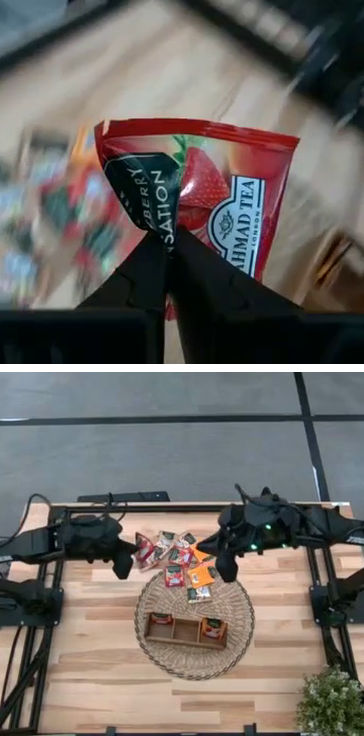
Let me check the distance from the red strawberry sachet seen at x=222, y=203 to the spot at x=315, y=254.
A: 145.3 centimeters
B: 14.6 centimeters
C: 67.6 centimeters
D: 31.4 centimeters

D

Estimate the camera's range to the red strawberry sachet seen at x=222, y=203.
A: 20.7 centimeters
B: 11.2 centimeters

B

Compute the depth of the spot at x=325, y=55 in camera coordinates.
A: 99.0 centimeters
B: 62.9 centimeters

B

What's the distance between the spot at x=54, y=265 and the spot at x=183, y=59?
A: 40.1 centimeters
B: 6.6 centimeters
C: 12.1 centimeters
D: 22.0 centimeters

A

The spot at x=183, y=59 closer than 30 centimeters to the lens?
A: No
B: Yes

A

From where this photo was taken, how far away is the spot at x=54, y=265?
A: 45.2 centimeters
B: 31.3 centimeters

B

What's the depth to the spot at x=235, y=197?
A: 5.3 centimeters
B: 11.4 centimeters

B

Is the spot at x=315, y=254 or the spot at x=90, y=23 the nearer one?
A: the spot at x=315, y=254
B: the spot at x=90, y=23

A

